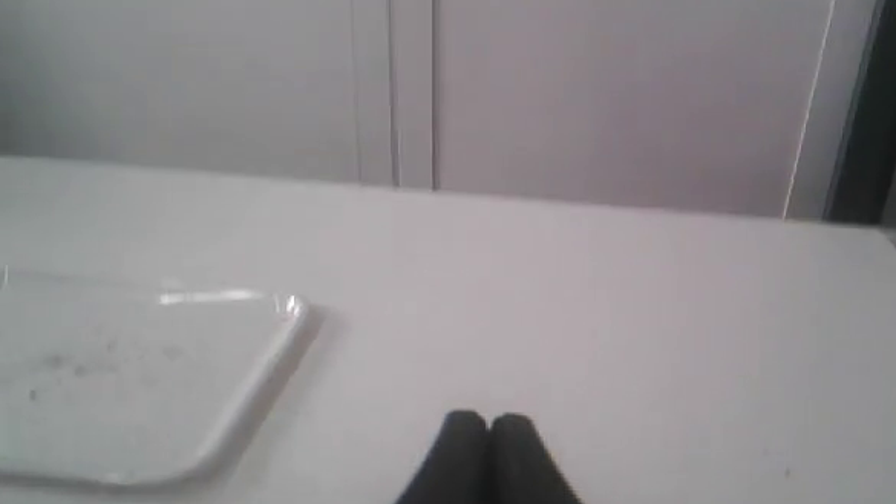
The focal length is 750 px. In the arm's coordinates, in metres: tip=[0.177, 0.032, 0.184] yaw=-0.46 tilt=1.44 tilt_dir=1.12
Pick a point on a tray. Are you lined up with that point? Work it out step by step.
Tray: pixel (140, 371)
Where the gripper would land, going straight down: below the image
Error right in the image ≈ -0.213 m
Error up in the image ≈ 0.293 m
Image right, in the arm's axes = (cos(yaw), sin(yaw)) = (cos(-0.46), sin(-0.46)) = (0.896, -0.444)
Image up, in the arm's axes = (-sin(yaw), cos(yaw)) = (0.444, 0.896)
Move = error right · image right + error up · image up = -0.213 · (0.896, -0.444) + 0.293 · (0.444, 0.896) = (-0.061, 0.357) m
Goal = tip + move = (0.177, 0.032) + (-0.061, 0.357) = (0.116, 0.389) m
Length of the move = √((-0.061)² + 0.357²) = 0.362 m
Lined up (within 0.02 m)? 0.362 ≥ 0.02, so no
